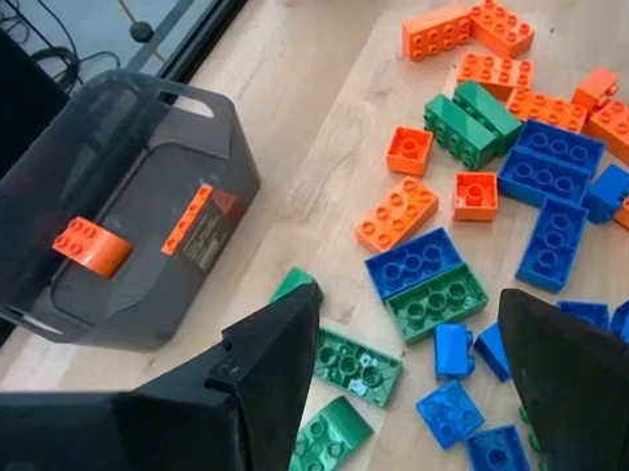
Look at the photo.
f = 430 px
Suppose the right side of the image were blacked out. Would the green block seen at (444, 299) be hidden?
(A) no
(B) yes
(B) yes

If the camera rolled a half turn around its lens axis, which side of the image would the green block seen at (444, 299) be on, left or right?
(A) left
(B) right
(A) left

